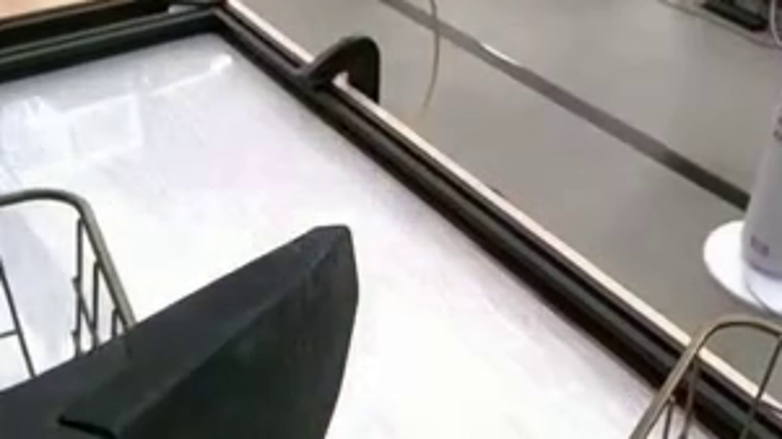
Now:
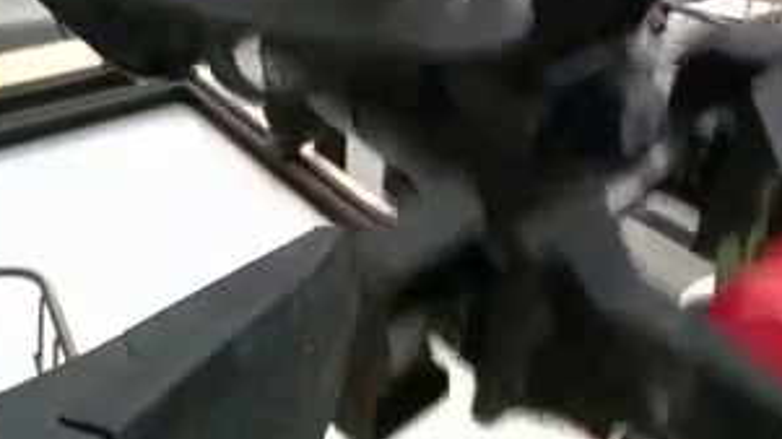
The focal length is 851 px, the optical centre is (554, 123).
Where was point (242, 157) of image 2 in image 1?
[275, 88]
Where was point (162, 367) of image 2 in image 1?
on the gripper
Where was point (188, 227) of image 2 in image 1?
[222, 156]
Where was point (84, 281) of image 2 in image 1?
[119, 208]
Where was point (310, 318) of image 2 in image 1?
on the gripper
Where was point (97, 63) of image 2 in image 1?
out of view
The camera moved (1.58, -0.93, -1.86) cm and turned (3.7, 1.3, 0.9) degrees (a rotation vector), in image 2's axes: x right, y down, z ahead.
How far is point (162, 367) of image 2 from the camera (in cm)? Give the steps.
In image 1: it moves with the camera, so can't triangulate
Depth: about 6.9 cm
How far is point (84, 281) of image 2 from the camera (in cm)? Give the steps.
In image 1: (119, 208)
Lens distortion: small
Corrected for the turn = (119, 208) rotated by (-3.7, -1.3, -0.9) degrees = (92, 272)
Shift in y = 272 - 281 = -9 px, too small to triangulate
Depth: about 54.1 cm
